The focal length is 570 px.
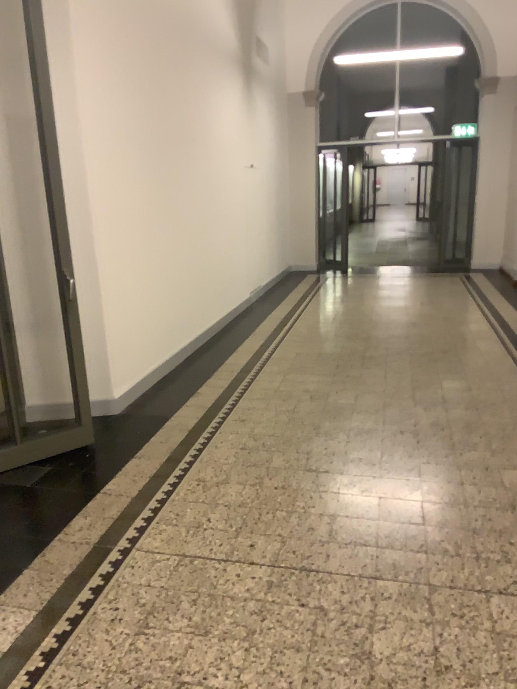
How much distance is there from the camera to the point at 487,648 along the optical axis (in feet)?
6.08

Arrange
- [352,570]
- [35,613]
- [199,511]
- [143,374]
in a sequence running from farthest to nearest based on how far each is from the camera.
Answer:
[143,374] > [199,511] > [352,570] > [35,613]

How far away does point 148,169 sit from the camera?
4.32 metres

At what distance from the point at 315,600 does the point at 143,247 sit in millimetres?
2958

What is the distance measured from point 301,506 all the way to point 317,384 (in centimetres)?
169

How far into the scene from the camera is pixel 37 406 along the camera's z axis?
12.5ft

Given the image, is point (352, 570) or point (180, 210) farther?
point (180, 210)

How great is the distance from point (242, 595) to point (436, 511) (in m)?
1.02

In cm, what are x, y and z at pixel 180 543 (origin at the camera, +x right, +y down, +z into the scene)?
(-33, 89, 245)

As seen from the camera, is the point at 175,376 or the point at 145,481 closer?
the point at 145,481

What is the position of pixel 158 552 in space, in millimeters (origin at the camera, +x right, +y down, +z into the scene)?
(-416, 909, 2398)

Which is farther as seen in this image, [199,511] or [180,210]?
[180,210]

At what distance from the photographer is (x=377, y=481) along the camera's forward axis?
2.91 m

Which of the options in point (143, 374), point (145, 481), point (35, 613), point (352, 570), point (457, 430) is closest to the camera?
point (35, 613)

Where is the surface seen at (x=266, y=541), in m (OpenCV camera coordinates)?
(0.04, 0.88, 2.45)

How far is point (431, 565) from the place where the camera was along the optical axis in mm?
2250

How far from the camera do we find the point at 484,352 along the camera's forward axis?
4906 mm

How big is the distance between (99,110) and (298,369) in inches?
95.6

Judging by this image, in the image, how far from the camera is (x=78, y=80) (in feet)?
11.1

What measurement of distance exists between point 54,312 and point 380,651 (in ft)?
9.29

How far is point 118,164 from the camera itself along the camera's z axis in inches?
153

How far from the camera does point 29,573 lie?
2279 millimetres

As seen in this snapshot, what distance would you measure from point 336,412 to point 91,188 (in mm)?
2145
